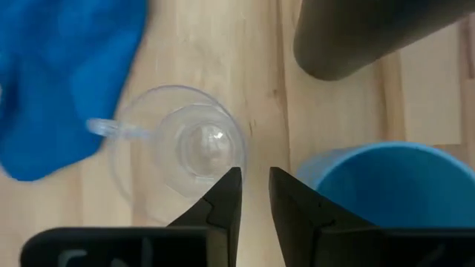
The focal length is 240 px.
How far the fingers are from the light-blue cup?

It measures 90 millimetres.

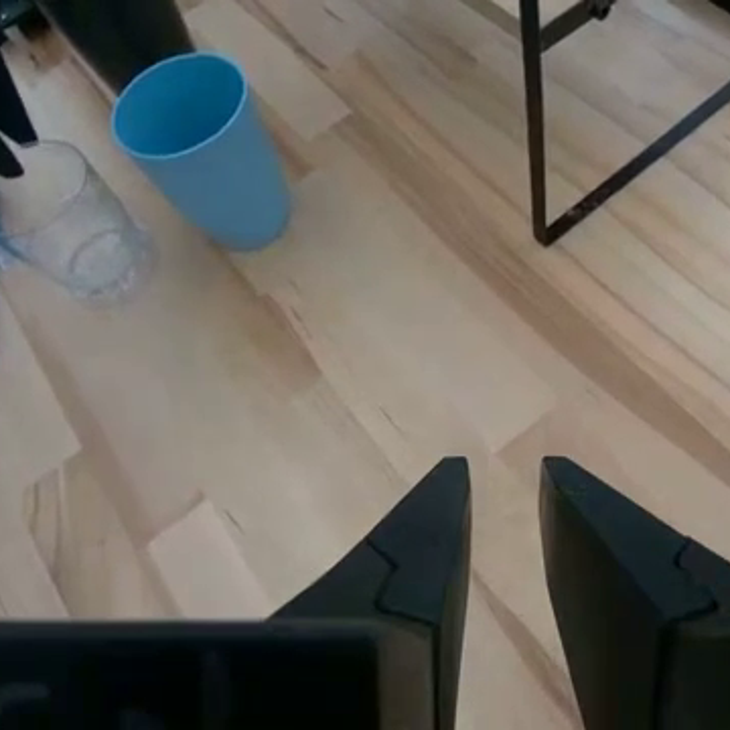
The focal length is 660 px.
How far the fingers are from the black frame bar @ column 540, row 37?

It measures 240 millimetres.

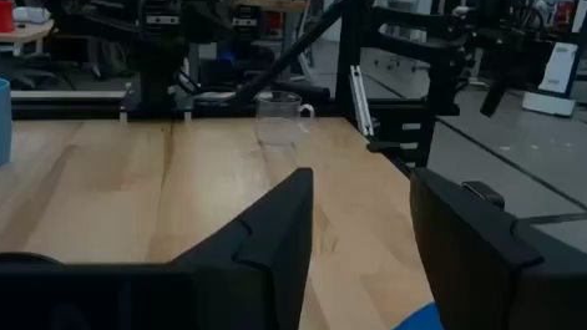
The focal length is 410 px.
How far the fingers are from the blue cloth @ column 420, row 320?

It measures 276 millimetres.

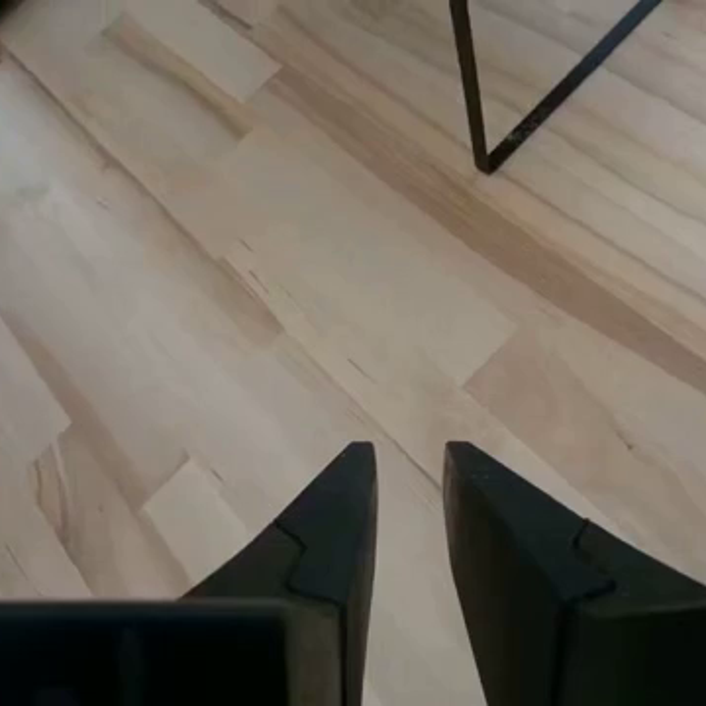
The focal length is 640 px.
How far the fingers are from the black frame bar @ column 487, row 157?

It measures 323 millimetres.

